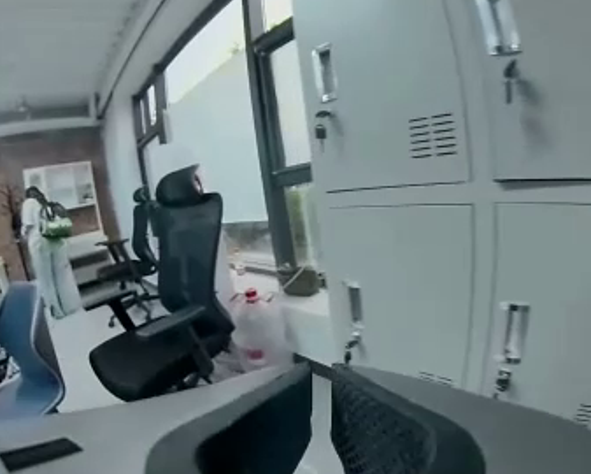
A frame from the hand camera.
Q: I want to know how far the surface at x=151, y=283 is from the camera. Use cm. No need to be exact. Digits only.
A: 270
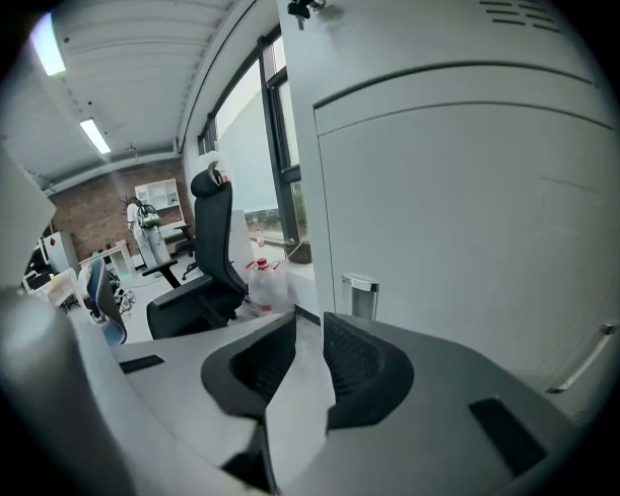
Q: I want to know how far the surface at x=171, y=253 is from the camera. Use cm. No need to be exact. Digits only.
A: 303
